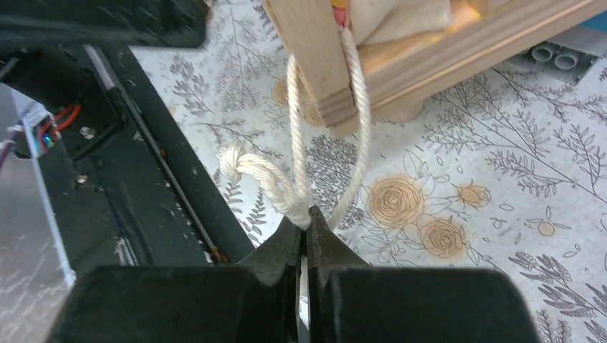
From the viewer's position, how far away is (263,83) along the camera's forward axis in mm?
313

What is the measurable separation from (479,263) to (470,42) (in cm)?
14.2

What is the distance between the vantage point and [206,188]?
290 millimetres

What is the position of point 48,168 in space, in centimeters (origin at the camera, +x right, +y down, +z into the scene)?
(-29.4, -0.7, 34.8)

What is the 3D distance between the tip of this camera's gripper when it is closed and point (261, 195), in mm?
124

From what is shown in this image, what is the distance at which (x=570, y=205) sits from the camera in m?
0.203

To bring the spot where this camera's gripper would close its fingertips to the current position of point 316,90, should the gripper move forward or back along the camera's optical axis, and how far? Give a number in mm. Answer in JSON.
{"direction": "back", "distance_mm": 20}

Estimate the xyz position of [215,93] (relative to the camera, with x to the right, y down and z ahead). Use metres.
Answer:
(-0.096, -0.086, 0.326)

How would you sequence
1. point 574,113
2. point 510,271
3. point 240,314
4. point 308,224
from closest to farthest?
point 240,314 → point 308,224 → point 510,271 → point 574,113

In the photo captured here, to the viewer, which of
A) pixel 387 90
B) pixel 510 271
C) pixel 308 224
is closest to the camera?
pixel 308 224

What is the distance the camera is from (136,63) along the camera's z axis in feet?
1.257

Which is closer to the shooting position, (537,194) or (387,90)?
(387,90)

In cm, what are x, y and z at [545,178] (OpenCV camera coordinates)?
(16.6, 0.2, 21.2)

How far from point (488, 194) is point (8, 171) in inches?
20.09

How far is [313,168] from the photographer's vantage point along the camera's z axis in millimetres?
263

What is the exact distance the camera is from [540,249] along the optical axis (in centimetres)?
19.8

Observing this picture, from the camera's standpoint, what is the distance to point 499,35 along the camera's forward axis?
0.142 meters

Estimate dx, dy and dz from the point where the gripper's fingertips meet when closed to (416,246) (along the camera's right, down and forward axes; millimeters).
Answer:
(79, 32, 70)

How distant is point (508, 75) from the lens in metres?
0.246

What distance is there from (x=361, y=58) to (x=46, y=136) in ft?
1.365

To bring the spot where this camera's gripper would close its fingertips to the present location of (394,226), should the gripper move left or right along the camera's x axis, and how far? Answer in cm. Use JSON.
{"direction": "right", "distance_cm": 6.5}

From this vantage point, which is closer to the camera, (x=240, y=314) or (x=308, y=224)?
(x=240, y=314)

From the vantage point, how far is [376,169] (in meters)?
0.247

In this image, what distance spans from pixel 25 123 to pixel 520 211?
0.550 m

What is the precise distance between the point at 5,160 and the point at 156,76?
21.8cm

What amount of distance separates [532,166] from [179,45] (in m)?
0.237

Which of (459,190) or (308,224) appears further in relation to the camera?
(459,190)
